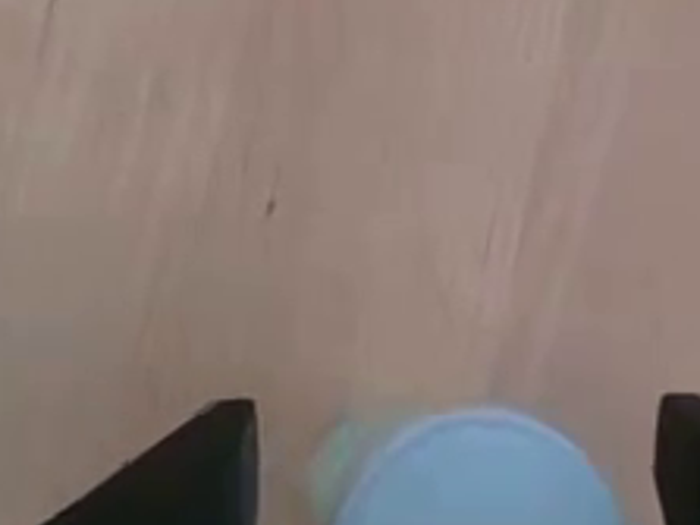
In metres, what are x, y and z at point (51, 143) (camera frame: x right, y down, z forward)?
(-0.043, -0.017, 0.149)

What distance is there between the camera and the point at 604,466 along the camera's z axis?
0.500ft

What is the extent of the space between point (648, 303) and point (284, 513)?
0.064 m

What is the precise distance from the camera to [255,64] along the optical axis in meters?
0.153

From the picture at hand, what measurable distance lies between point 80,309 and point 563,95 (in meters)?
0.079

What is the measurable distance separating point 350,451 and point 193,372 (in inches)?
1.01

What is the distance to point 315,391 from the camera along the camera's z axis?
149 millimetres

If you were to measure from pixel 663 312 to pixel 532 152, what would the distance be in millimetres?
32

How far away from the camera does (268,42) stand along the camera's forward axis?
15.3cm

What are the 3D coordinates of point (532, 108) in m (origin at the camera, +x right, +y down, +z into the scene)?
(0.028, -0.024, 0.156)

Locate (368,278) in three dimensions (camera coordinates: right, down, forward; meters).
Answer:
(0.003, 0.002, 0.152)

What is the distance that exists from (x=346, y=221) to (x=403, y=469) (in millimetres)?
62

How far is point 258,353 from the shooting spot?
149 mm

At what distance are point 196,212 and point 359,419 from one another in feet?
0.127

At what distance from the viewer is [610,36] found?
159 millimetres

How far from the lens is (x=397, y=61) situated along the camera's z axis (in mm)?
155

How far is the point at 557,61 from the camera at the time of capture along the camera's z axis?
0.157 metres

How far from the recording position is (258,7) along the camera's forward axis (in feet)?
0.504
